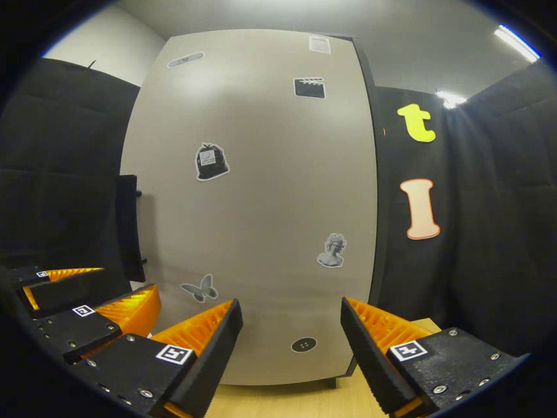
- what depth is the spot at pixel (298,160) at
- From the viewpoint of this photo, the spot at pixel (298,160) is 221mm away.
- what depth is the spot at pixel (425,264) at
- From the viewpoint of this photo, the spot at pixel (425,264) is 644mm away.
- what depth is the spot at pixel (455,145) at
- From the viewpoint of this photo, the spot at pixel (455,145) is 667mm away.
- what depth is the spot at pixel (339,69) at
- From the viewpoint of this photo, the spot at pixel (339,69) is 207mm away.
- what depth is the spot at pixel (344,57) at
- From the viewpoint of this photo, the spot at pixel (344,57) is 205mm away.
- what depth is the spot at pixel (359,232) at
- From the viewpoint of this photo, the spot at pixel (359,232) is 211mm away.
